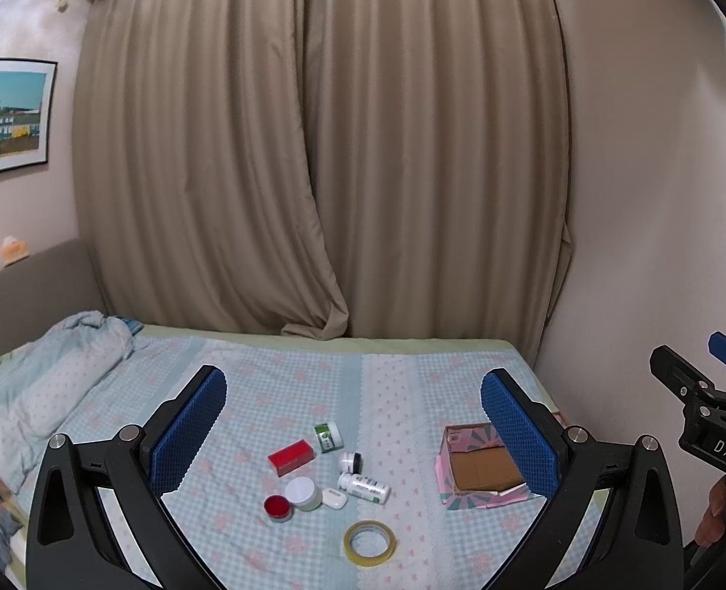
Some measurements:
Between point (x=230, y=343) and point (x=503, y=148), the one more in the foreground is point (x=503, y=148).
The distance from the camera to point (x=373, y=280) is 102.6 cm.
The camera sees point (x=319, y=68) at a depth of 72.9 cm.
Between point (x=452, y=288) and point (x=204, y=73), the one more in the foreground is point (x=204, y=73).
Point (x=182, y=115) is at a depth of 70.0 cm.
